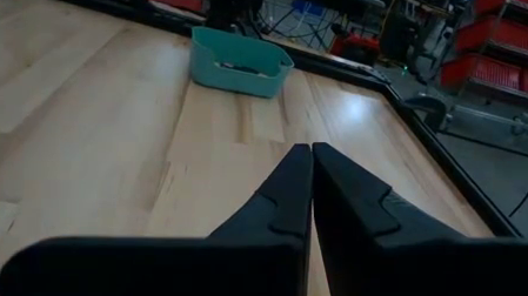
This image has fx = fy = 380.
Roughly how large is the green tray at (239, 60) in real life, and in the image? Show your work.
Actual size ~ 14.7 cm
Edge pixels: (191, 53), (287, 74)
Size in the image = sqrt((287 - 191)**2 + (74 - 53)**2) = 98 px
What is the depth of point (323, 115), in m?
0.60
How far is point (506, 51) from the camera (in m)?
3.38
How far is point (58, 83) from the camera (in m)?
0.43
